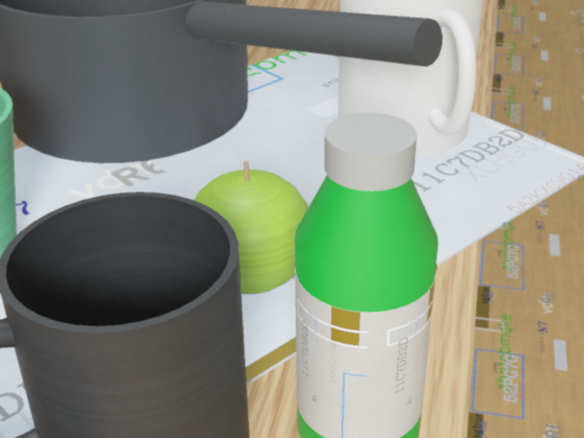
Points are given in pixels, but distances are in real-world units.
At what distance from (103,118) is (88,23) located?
0.198ft

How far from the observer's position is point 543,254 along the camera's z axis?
6.654ft

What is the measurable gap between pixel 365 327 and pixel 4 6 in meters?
0.324

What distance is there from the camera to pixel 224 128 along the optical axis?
56.2cm

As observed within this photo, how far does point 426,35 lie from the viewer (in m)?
0.388

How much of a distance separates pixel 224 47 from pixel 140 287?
23.0 centimetres

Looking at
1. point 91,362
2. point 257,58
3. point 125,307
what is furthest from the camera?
point 257,58

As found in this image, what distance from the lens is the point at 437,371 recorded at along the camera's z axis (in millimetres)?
378

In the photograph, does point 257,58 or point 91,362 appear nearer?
point 91,362

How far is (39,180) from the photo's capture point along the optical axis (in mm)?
518

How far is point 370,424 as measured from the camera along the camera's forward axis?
1.041 ft

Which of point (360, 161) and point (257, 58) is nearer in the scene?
point (360, 161)

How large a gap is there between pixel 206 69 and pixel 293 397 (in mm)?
238

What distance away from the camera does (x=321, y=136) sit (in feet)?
1.838

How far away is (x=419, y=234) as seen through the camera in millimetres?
285

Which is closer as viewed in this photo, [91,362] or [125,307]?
[91,362]

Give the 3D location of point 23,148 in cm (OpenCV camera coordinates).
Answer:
(-17.4, -4.6, 55.2)

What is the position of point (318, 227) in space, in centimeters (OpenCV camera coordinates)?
(0.9, 0.3, 28.6)

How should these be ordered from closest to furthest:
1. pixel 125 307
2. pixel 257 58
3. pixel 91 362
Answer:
pixel 91 362 < pixel 125 307 < pixel 257 58

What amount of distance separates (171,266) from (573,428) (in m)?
1.405

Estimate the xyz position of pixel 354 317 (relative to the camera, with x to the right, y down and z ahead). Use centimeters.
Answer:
(2.1, 3.3, 28.9)

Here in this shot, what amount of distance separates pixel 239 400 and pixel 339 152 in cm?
10.4

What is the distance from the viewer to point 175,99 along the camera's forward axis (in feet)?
1.711
